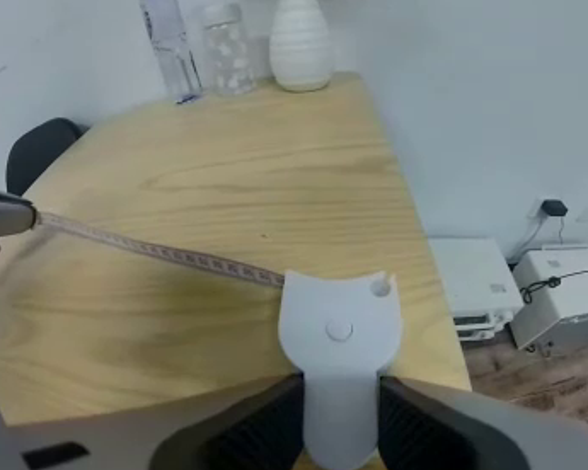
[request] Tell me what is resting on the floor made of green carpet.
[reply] The floor isn't green carpet; it's brown and wood-look.
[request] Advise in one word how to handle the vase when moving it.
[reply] Gently
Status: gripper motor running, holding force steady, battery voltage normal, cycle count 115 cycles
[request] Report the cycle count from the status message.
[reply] The cycle count is 115 cycles.
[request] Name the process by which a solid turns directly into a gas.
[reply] Sublimation
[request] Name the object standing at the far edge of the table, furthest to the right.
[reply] A white ribbed vase
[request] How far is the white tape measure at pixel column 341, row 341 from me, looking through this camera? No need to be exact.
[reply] I'd say 0.10 m.
